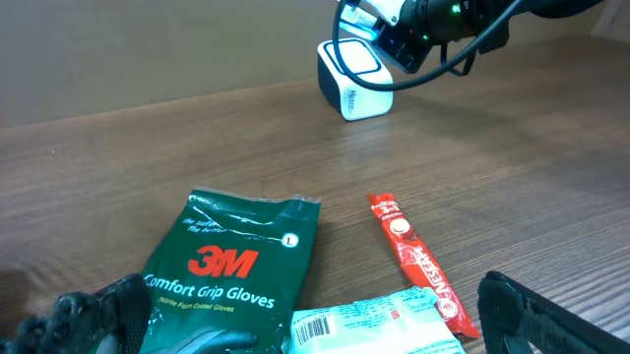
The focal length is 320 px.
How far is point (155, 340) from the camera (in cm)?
21.3
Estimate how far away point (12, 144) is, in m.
0.452
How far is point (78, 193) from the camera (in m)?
0.367
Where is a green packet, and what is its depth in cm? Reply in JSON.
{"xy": [226, 266], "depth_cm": 25.9}
